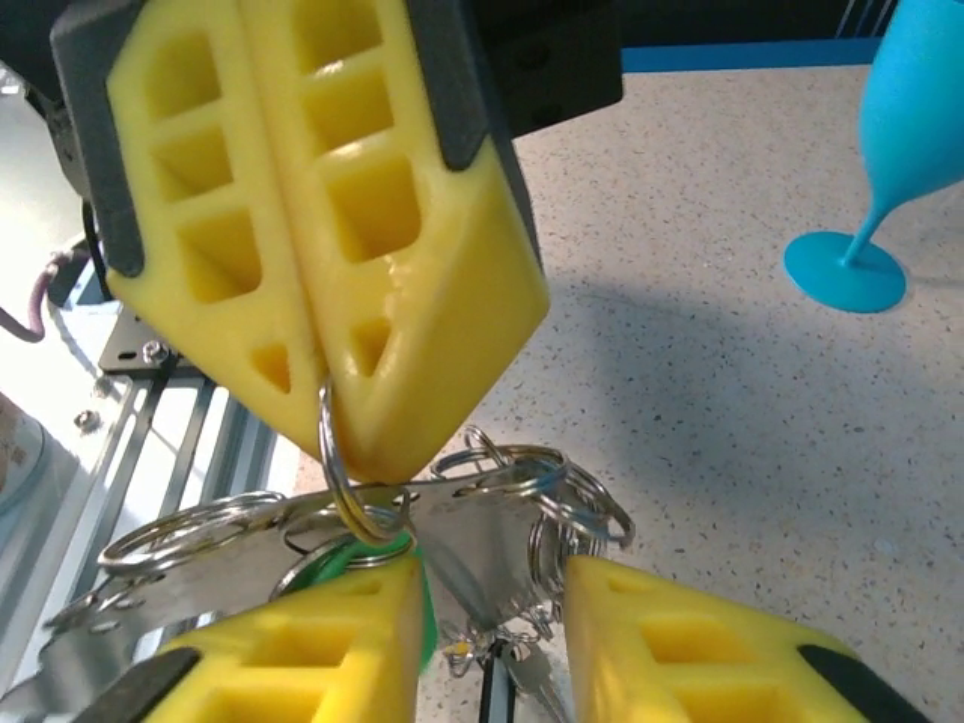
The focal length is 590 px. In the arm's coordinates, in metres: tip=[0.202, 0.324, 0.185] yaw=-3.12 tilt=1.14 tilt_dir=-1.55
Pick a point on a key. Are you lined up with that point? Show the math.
Key: pixel (527, 661)
Spot straight below the gripper: below the picture
Error right in the picture ~ 0.016 m
Error up in the picture ~ 0.025 m
Picture right, in the arm's axes = (cos(yaw), sin(yaw)) = (cos(-3.12), sin(-3.12)) = (-1.000, -0.022)
Picture up, in the arm's axes = (-sin(yaw), cos(yaw)) = (0.022, -1.000)
Move = error right * picture right + error up * picture up = 0.016 * (-1.000, -0.022) + 0.025 * (0.022, -1.000) = (-0.015, -0.025) m
New position = tip + move = (0.202, 0.324) + (-0.015, -0.025) = (0.187, 0.299) m
Length of the move = sqrt((-0.015)**2 + (-0.025)**2) = 0.029 m
Lined up (within 0.02 m)? 0.029 >= 0.02, so no
